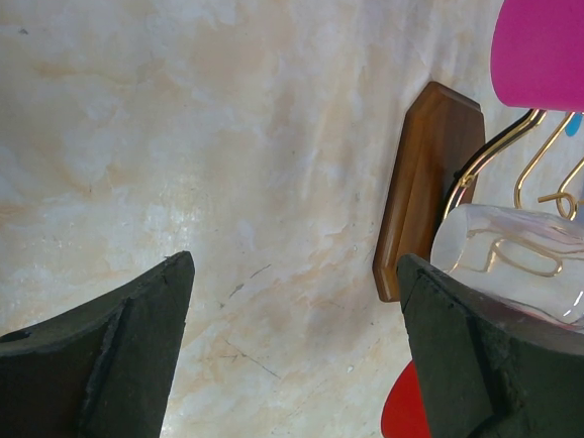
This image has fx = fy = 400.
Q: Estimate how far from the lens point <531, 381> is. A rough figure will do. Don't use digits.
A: Six centimetres.
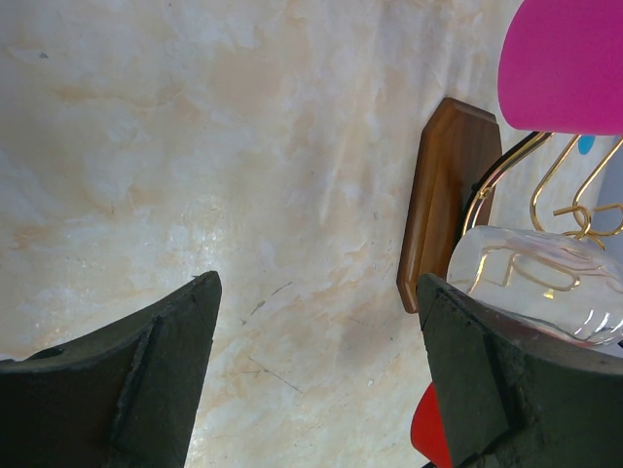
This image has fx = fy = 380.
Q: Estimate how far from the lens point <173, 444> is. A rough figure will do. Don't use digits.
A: Ten centimetres.
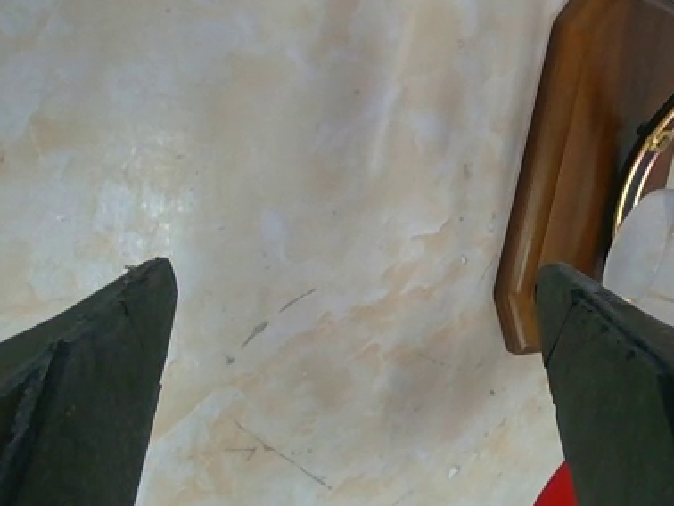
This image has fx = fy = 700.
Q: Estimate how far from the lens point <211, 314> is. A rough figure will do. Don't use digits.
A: Twenty-seven centimetres.
